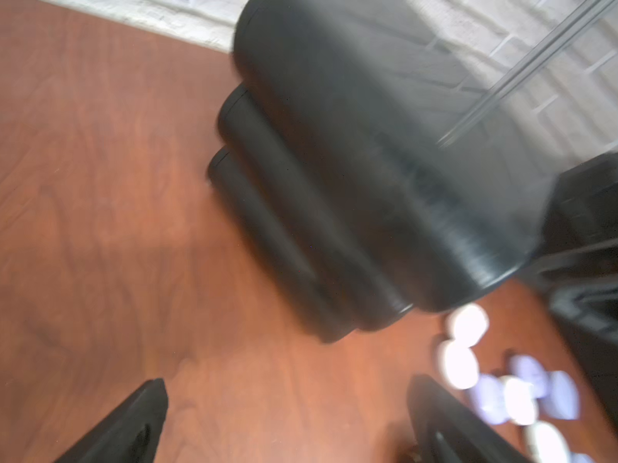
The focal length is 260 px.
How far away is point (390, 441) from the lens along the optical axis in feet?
0.829

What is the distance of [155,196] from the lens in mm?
247

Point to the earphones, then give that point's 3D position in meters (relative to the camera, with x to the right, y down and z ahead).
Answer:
(468, 323), at (0.200, 0.109, 0.342)

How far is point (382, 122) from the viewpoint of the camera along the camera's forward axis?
0.142m

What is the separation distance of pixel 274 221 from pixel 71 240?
0.167m

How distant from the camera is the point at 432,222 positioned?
0.136m

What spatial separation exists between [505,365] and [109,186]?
20.45 inches

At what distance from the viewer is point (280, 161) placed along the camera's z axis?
185 mm

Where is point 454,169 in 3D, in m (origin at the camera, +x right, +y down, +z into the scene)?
(0.072, -0.029, 0.138)

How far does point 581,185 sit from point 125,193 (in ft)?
2.031

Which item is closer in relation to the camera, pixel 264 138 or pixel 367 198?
pixel 367 198

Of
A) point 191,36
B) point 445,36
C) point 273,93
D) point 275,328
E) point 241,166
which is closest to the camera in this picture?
point 273,93

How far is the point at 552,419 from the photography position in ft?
1.195

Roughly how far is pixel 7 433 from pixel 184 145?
25.6 cm

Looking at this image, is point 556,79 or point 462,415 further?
point 556,79

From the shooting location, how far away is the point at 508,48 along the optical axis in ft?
1.989

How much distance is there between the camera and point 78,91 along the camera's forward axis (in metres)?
0.257

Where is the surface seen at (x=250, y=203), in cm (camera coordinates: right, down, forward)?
(-5.3, -2.3, 22.6)
